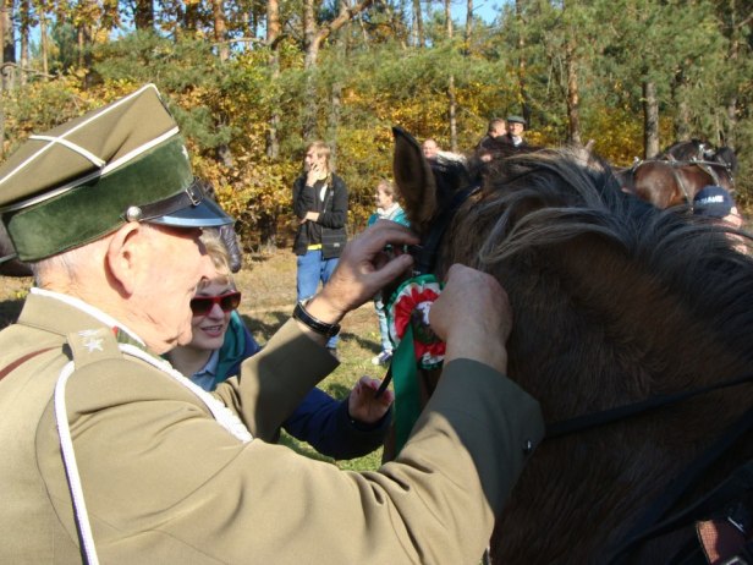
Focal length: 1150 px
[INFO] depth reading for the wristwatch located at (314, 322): 172 centimeters.
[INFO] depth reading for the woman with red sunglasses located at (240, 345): 227 centimeters.
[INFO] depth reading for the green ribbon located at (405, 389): 157 centimeters.
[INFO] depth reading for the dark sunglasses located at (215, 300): 217 centimeters.
